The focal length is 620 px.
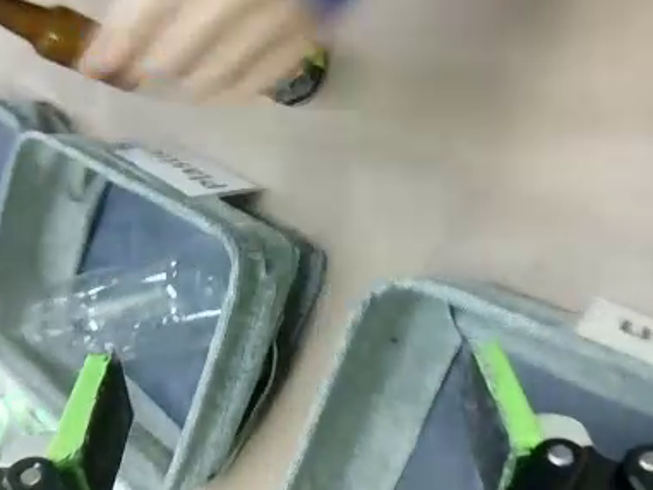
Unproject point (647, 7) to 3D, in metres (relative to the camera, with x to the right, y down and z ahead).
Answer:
(0.217, -0.153, 0.356)

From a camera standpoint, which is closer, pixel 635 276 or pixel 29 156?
pixel 635 276

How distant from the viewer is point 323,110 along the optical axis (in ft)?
1.56

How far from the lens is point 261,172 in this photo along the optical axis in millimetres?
501

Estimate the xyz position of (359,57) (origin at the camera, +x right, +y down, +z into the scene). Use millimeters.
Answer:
(26, -145, 467)

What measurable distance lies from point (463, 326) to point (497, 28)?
20.7 centimetres

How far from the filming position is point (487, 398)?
0.395 feet

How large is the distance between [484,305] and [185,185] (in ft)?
0.81

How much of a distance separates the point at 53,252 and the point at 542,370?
0.46 meters

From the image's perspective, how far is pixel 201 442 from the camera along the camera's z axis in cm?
41.3

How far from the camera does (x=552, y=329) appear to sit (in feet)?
0.95

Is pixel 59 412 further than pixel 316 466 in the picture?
Yes

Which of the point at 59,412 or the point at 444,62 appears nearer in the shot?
the point at 444,62

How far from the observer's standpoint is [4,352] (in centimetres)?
52.8

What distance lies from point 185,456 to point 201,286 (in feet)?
0.49

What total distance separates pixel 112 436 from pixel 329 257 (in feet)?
1.11

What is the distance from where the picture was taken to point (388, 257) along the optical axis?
43.4cm

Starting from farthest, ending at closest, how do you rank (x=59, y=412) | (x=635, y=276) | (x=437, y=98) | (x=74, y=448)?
(x=59, y=412) > (x=437, y=98) > (x=635, y=276) > (x=74, y=448)

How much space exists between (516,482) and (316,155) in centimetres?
39.9

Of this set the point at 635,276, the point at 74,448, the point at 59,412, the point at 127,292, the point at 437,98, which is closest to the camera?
the point at 74,448

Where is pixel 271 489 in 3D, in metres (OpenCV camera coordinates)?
(-0.040, 0.190, 0.457)

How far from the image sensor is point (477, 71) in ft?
1.36

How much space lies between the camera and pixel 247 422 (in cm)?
44.8
